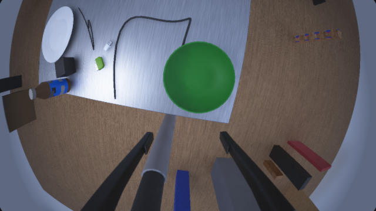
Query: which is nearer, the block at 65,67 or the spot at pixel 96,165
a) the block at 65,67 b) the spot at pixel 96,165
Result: a)
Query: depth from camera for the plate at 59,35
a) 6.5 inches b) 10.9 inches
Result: b)
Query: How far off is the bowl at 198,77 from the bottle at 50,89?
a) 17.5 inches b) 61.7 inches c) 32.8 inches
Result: a)
